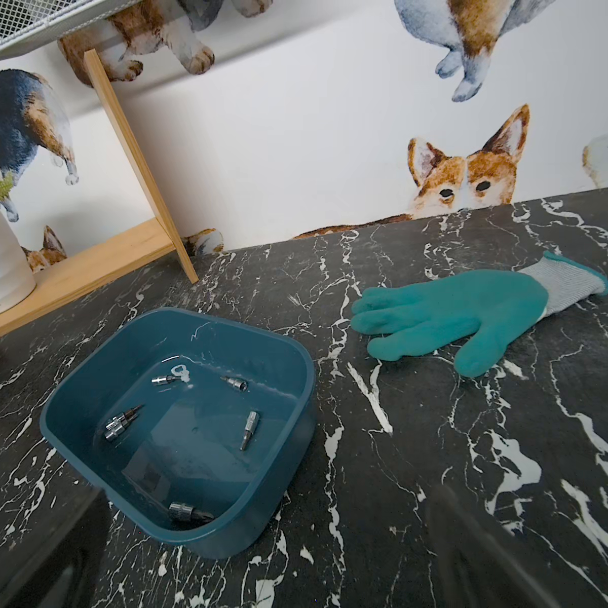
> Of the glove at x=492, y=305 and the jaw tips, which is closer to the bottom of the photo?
The jaw tips are nearer the bottom of the photo than the glove at x=492, y=305.
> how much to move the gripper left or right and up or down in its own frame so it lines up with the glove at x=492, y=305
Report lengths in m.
It's 0.207 meters right and 0.053 meters down in the gripper's frame.
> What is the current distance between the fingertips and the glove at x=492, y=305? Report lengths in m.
roughly 0.312 meters
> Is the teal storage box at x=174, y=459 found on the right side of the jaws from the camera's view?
No.
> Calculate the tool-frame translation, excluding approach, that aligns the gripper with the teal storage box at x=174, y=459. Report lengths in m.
You'd move 0.090 meters left and 0.168 meters down.
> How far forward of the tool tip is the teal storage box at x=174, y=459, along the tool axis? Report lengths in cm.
Something like 15.9 centimeters.
